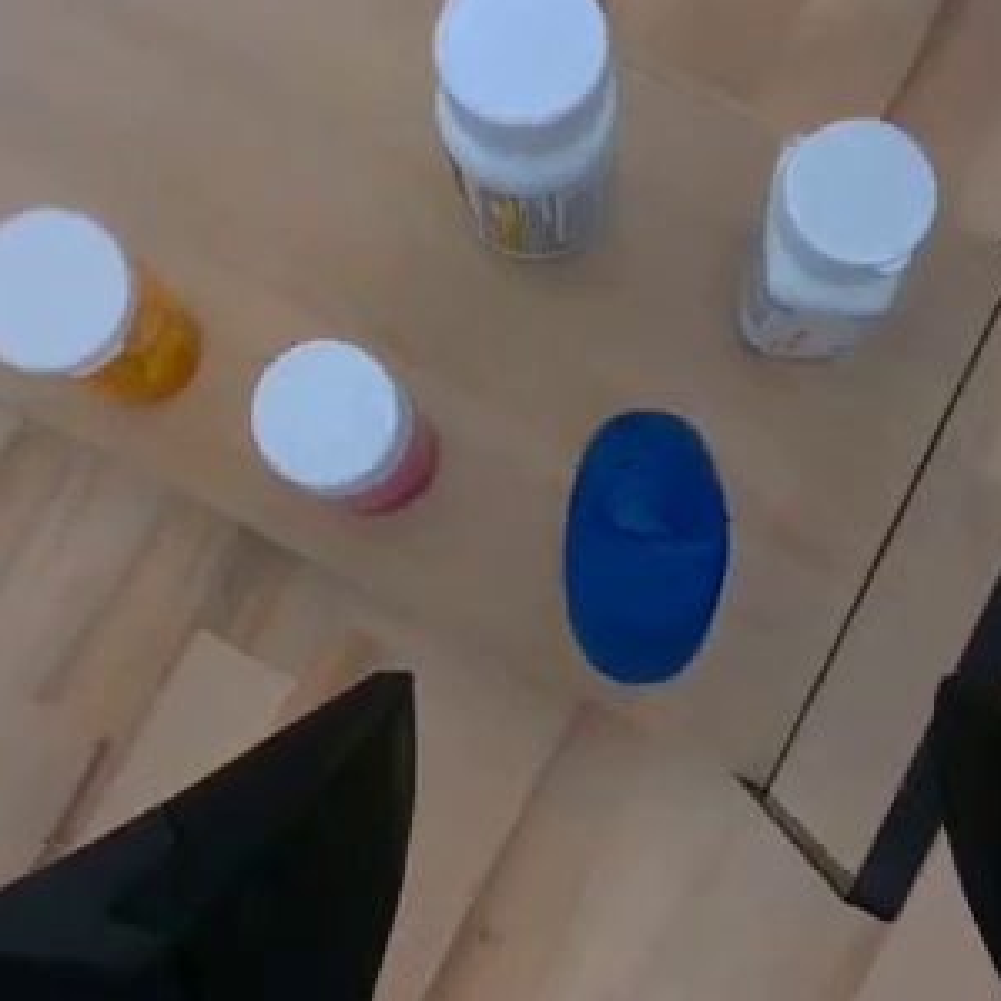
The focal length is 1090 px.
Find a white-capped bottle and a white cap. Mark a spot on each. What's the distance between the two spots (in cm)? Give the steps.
White-capped bottle: at (848, 212), depth ≈ 27.5 cm
White cap: at (45, 286), depth ≈ 28.7 cm
Offset in the image plane ≈ 21.1 cm
Depth offset = 28.7 - 27.5 = 1.2 cm
Total distance = √(offset in the image plane² + depth offset²) = √(21.1² + 1.2²) = 21.1 cm
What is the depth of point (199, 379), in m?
0.355
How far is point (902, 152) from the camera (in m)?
0.276
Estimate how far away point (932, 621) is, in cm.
39.9
